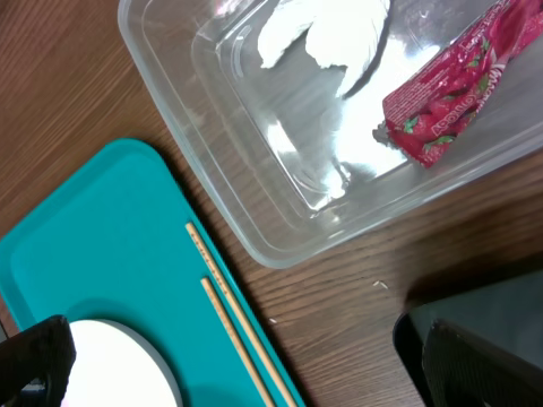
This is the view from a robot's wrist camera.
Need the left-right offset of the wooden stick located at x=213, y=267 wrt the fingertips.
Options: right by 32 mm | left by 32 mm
left by 32 mm
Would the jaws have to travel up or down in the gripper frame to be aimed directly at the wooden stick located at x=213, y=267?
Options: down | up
down
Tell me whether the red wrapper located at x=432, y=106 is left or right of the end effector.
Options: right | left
right
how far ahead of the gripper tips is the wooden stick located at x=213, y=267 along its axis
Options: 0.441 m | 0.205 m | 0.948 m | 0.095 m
0.205 m
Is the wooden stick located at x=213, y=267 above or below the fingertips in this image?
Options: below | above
above
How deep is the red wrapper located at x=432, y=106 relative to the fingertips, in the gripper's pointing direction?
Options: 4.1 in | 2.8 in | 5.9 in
5.9 in
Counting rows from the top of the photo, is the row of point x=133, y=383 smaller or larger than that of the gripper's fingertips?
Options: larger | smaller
larger
